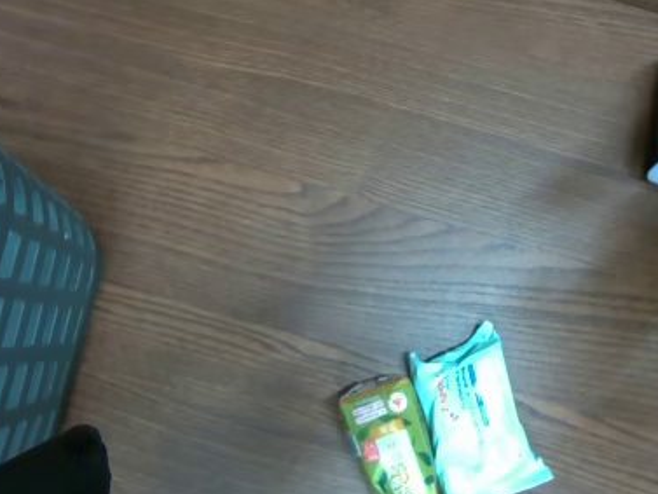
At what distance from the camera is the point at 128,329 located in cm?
47.0

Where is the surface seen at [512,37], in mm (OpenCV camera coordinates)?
(167, -190, 502)

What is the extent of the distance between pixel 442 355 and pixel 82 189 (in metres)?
0.32

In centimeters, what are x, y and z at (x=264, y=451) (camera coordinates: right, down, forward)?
(-4.9, 16.0, 44.9)

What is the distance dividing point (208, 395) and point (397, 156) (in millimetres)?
249

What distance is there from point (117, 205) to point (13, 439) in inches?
7.72

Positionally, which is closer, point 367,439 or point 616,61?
point 367,439

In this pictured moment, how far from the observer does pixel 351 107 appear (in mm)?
495

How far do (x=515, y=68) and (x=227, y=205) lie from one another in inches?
11.05

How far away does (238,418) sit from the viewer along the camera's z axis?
1.490 feet

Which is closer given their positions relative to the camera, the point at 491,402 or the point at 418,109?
the point at 491,402

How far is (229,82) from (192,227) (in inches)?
5.11

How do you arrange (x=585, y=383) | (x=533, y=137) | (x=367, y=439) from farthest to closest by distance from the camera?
(x=533, y=137) > (x=585, y=383) > (x=367, y=439)

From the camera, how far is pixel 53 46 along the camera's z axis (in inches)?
20.23

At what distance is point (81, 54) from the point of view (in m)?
0.51

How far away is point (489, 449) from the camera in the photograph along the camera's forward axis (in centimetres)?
41.4

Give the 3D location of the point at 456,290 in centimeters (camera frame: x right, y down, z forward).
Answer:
(10.7, 3.6, 46.4)

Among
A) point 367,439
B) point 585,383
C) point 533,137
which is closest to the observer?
point 367,439

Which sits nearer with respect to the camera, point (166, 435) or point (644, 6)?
point (166, 435)

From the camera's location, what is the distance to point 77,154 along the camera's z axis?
0.50 m

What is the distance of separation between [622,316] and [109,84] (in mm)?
479

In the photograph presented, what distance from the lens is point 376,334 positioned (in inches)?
18.13

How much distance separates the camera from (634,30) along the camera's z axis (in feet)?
1.64
